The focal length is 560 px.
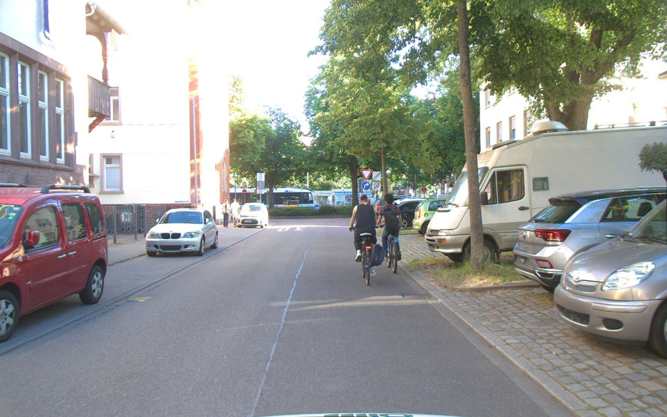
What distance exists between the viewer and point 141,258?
1713 centimetres

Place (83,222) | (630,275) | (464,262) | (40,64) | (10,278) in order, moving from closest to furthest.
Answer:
(630,275) → (10,278) → (83,222) → (464,262) → (40,64)

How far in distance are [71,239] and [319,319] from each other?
12.9 ft

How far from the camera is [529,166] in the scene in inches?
481

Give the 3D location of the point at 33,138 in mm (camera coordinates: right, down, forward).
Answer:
(-8157, -1711, 15001)

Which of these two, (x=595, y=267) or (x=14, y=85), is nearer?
(x=595, y=267)

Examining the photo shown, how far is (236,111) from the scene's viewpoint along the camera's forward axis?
47.5 meters

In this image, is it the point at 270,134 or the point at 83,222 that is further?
the point at 270,134

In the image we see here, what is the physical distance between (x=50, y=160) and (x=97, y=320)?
9.49 m

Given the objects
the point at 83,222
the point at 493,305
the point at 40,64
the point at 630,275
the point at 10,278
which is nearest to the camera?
the point at 630,275

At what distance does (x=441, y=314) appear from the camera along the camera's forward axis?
8.10 metres

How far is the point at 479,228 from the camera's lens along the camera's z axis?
10.7 meters

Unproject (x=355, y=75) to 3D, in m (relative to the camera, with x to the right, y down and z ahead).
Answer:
(0.36, -2.67, 12.15)

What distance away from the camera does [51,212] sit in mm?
8108

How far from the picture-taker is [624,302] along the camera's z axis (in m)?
5.32

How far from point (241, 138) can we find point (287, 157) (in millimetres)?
10545

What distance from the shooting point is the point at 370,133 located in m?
23.7

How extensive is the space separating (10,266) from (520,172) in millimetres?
9778

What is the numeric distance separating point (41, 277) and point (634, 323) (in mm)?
7108

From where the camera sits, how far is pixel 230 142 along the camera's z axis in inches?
1840

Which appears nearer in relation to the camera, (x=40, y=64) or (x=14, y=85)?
(x=14, y=85)

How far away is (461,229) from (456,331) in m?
5.39

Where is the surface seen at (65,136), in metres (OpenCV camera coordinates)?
(-8.25, -1.97, 16.91)
